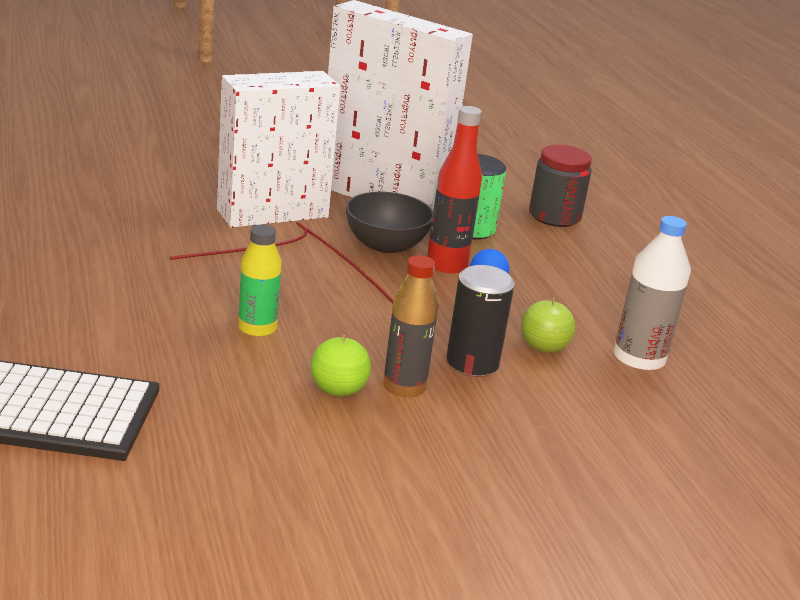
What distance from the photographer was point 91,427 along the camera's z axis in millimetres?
1169

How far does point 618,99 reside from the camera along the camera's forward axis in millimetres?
2351

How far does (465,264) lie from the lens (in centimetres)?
159.8

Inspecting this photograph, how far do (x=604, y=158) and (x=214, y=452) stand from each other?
3.649 feet

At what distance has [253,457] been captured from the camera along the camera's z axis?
1.182 meters

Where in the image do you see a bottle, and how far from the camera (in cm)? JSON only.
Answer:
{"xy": [654, 299], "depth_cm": 137.6}

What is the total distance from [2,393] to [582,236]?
0.910 meters

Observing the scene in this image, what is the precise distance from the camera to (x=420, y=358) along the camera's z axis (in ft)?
4.224

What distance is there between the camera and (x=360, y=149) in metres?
1.730

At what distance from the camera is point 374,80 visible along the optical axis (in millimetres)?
1669

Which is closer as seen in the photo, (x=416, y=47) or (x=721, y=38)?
(x=416, y=47)

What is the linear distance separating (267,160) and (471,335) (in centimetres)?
45.6

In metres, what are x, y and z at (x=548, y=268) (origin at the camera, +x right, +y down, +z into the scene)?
(0.215, -0.046, 1.639)

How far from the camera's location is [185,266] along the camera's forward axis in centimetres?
152.2

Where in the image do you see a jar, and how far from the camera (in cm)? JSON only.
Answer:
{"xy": [560, 185], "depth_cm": 172.8}

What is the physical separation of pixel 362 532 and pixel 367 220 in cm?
66.4

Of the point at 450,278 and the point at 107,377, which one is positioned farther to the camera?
the point at 450,278

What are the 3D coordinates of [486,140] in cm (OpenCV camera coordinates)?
(15.7, -29.0, 205.9)

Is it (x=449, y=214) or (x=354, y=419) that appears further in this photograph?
(x=449, y=214)
